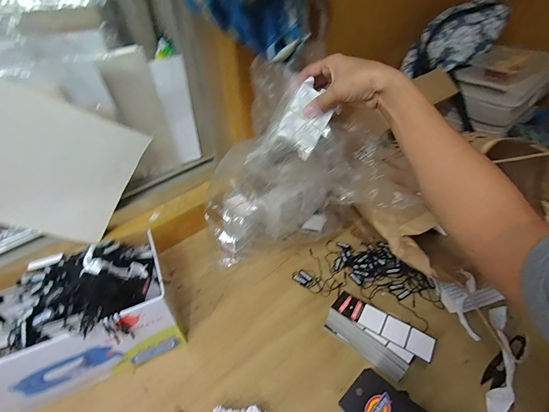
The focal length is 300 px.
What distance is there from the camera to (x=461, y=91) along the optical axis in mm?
732

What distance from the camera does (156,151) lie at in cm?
53.1

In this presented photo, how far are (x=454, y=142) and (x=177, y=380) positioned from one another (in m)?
0.460

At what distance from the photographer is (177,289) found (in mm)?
522

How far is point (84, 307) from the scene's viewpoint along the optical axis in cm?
33.4

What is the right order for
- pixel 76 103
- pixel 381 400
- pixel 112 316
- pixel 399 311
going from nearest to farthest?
pixel 381 400 → pixel 112 316 → pixel 76 103 → pixel 399 311

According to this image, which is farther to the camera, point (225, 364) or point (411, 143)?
point (225, 364)

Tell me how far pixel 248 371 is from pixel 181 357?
0.101 metres

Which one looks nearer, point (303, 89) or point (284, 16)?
point (284, 16)

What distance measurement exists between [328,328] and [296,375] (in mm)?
82

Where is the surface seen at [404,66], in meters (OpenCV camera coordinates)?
(0.342, -0.366, 0.788)

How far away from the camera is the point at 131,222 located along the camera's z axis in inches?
22.30

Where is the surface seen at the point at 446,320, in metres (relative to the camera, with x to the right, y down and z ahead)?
(0.267, 0.177, 0.466)

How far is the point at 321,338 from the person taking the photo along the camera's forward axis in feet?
1.477

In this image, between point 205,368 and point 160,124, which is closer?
point 205,368

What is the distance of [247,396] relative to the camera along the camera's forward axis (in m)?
0.401

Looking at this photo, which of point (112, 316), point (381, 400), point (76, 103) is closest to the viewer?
point (381, 400)

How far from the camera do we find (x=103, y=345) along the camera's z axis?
0.360m

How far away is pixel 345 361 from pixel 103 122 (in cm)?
48.4

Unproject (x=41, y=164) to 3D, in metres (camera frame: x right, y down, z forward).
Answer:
(-0.334, -0.060, 0.429)

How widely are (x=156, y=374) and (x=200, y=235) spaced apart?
25.1cm

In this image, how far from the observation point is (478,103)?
722 mm

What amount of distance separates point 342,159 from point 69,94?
0.396m
